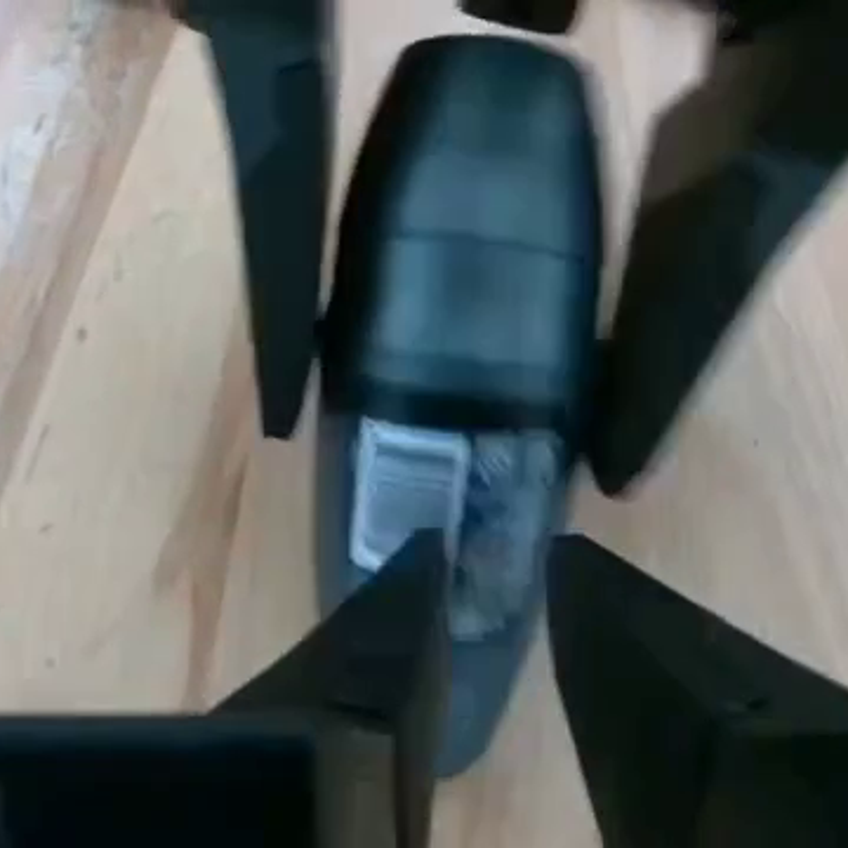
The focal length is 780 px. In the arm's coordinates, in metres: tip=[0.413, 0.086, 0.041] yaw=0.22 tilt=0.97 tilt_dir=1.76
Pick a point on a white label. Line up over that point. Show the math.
White label: at (411, 460)
Where the gripper would land: (494, 570)
Gap right in the picture ≈ -0.012 m
Gap up in the picture ≈ 0.011 m
Picture right, in the arm's axes = (cos(yaw), sin(yaw)) = (cos(0.22), sin(0.22)) = (0.976, 0.218)
Picture up, in the arm's axes = (-sin(yaw), cos(yaw)) = (-0.218, 0.976)
Move = gap right * picture right + gap up * picture up = -0.012 * (0.976, 0.218) + 0.011 * (-0.218, 0.976) = (-0.014, 0.008) m
Goal = tip + move = (0.413, 0.086) + (-0.014, 0.008) = (0.399, 0.094) m
Length of the move = sqrt((-0.014)^2 + 0.008^2) = 0.016 m
Already lined up (within 0.02 m)? 0.016 < 0.02, so yes
